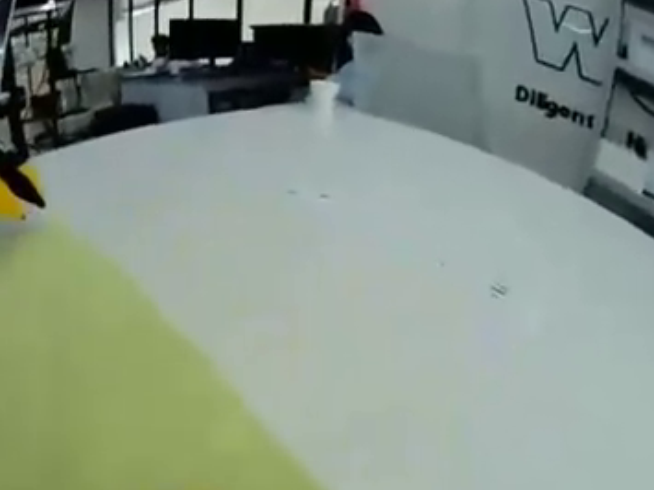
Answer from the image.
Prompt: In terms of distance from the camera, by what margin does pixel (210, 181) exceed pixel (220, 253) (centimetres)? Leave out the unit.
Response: 13.9

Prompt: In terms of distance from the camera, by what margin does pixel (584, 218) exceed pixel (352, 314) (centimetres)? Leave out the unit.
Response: 31.3

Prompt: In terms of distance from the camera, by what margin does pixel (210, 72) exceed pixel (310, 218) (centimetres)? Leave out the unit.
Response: 182.6

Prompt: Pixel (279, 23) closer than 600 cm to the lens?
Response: yes

